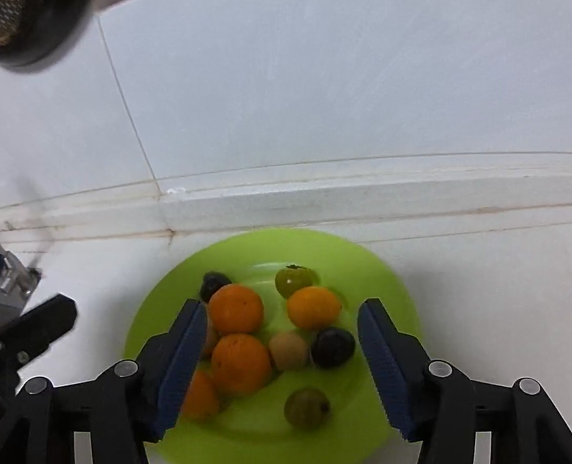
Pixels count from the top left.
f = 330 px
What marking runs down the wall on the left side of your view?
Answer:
A thin dark line, like a seam, runs down the pale wall to the ledge.
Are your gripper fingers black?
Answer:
Yes, they are black.
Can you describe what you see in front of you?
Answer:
A round green plate holding a mix of small round items in orange, brown, dark and olive colours sits on a white surface. Behind it is a pale wall with a ledge along its base. Black gripper fingers reach in over the plate from the bottom of the view.
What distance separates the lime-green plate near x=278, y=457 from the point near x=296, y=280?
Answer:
0.131 m
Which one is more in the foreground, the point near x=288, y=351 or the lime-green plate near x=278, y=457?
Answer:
the lime-green plate
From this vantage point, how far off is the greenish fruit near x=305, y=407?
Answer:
0.171 m
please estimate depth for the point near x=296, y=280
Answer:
0.246 m
